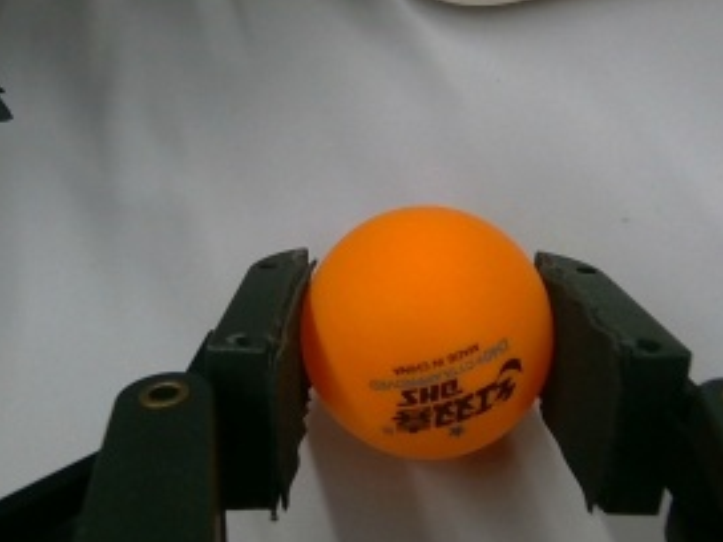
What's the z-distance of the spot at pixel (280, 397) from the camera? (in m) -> 0.070 metres.
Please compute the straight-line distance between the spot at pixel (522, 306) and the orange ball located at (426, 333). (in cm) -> 1.4 centimetres.
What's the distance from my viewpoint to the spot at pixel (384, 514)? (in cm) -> 10.7 centimetres.
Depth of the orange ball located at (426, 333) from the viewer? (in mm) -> 65 millimetres.
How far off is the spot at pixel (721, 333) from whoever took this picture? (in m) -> 0.120 metres.
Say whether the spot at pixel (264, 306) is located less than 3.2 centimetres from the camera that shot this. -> No.
